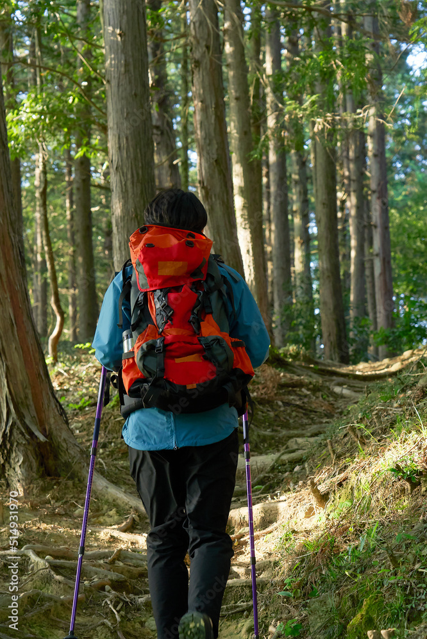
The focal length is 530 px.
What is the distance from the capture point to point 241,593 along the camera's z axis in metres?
3.37

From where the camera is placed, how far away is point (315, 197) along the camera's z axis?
41.9 feet

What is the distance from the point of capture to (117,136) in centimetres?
629

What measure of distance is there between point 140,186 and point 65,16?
1539 centimetres

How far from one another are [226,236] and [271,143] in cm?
723

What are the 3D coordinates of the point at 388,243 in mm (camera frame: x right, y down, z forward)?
(4840, -2097, 14503)

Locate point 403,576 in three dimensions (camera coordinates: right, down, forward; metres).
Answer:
(0.89, 1.20, 2.46)

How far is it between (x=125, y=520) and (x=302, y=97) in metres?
18.7

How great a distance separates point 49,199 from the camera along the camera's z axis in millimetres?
24448

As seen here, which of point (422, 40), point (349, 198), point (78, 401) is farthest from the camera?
point (349, 198)

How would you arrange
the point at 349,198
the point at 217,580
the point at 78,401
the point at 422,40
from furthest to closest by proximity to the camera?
the point at 349,198, the point at 78,401, the point at 422,40, the point at 217,580

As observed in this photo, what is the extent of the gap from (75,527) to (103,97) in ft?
27.1

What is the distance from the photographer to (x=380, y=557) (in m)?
2.66

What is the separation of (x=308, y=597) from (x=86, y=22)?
10.9 metres

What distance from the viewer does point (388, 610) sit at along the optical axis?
93.4 inches

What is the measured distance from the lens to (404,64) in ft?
92.5

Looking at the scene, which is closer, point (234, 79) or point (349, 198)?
point (234, 79)

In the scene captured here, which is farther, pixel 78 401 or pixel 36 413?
pixel 78 401

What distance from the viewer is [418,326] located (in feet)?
38.1

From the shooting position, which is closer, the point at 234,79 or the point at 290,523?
the point at 290,523

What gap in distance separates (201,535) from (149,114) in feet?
17.5

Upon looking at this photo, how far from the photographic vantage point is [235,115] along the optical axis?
33.2 ft

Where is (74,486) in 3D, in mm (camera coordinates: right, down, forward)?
(-1234, 1478, 4648)
